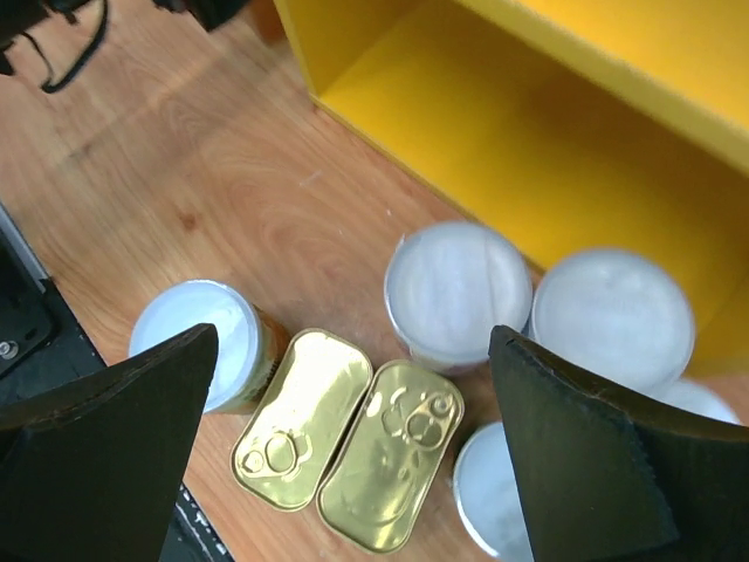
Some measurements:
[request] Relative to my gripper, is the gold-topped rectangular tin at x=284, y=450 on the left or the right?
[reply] Left
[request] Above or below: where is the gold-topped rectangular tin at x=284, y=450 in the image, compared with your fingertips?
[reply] Below
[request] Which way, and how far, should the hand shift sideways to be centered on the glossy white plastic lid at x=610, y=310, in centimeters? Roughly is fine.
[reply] Right 11cm
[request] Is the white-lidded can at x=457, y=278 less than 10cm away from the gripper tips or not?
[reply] Yes
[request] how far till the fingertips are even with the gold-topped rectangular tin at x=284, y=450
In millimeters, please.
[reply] Roughly 12mm
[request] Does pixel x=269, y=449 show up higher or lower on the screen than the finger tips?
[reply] Lower
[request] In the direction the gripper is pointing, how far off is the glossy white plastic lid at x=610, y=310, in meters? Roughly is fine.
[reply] Roughly 0.03m
